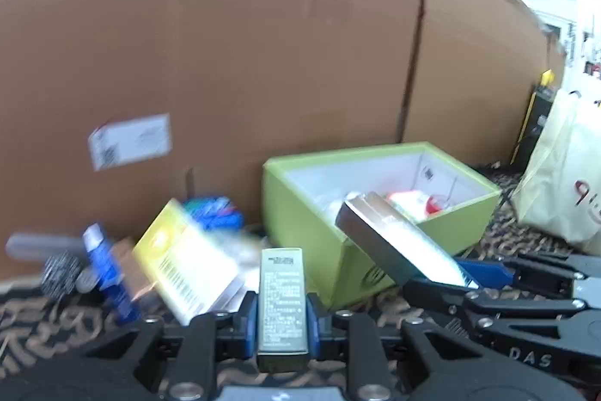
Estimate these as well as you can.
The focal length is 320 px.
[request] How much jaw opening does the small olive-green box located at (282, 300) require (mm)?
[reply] 20 mm
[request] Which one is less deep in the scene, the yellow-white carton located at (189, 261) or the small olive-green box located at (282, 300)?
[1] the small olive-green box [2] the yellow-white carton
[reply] 1
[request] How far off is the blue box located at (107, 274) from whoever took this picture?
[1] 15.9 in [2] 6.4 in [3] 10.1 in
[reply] 3
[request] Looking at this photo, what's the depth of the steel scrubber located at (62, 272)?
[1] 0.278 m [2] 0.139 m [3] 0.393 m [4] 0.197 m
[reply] 1
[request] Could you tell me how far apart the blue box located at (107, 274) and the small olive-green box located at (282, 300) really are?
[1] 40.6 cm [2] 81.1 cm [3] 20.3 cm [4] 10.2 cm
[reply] 3
